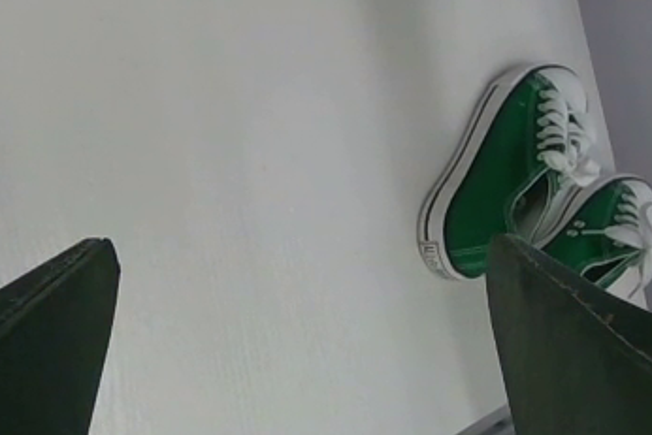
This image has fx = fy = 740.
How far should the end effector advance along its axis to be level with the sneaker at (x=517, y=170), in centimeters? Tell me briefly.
27.6 centimetres forward.
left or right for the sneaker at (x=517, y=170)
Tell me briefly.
Easy: right.
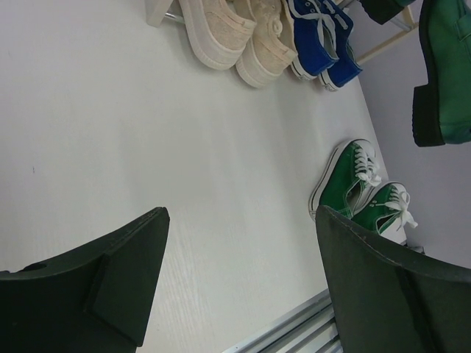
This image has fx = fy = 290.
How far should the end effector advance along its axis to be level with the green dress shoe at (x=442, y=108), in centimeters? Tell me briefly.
26.8 centimetres forward.
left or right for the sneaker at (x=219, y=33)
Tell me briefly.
Easy: left.
